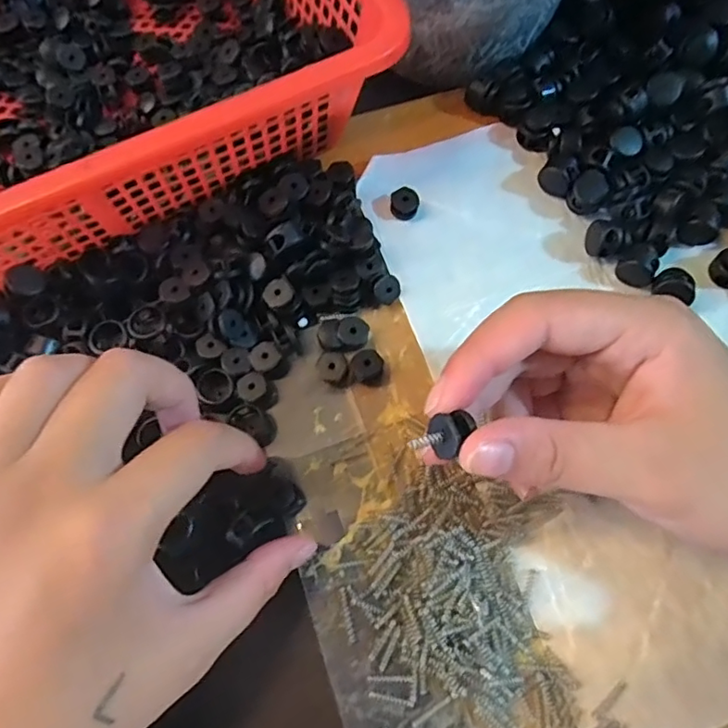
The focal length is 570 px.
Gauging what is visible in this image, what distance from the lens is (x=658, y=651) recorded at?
208 millimetres

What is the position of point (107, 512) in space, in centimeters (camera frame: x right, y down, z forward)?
(-6.9, 4.0, 15.3)

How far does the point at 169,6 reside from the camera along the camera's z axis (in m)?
0.33

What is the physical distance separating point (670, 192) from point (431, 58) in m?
0.14

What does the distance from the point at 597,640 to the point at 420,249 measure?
0.18 m

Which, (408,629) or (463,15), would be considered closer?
(408,629)

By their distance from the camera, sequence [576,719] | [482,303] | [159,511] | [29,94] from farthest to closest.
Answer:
[29,94]
[482,303]
[576,719]
[159,511]

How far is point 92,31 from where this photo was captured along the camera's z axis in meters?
0.32

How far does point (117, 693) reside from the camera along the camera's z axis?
0.16m

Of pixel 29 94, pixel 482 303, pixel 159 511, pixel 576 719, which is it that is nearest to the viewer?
pixel 159 511

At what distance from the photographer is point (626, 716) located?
0.661ft

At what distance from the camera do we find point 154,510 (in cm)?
16.6

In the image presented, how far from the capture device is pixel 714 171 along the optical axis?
0.27m

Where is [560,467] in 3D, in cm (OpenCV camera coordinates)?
(5.5, 2.9, 16.0)

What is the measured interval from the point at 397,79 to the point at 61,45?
18.2cm

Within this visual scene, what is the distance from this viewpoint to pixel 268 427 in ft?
0.81

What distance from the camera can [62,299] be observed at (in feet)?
0.84

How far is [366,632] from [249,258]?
6.33 inches

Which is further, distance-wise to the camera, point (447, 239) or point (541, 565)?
point (447, 239)

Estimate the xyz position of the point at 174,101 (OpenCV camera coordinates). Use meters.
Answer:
(-0.100, -0.138, 0.301)

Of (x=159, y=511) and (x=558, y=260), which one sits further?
(x=558, y=260)

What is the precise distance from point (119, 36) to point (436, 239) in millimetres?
213

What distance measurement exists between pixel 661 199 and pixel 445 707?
23.2 cm
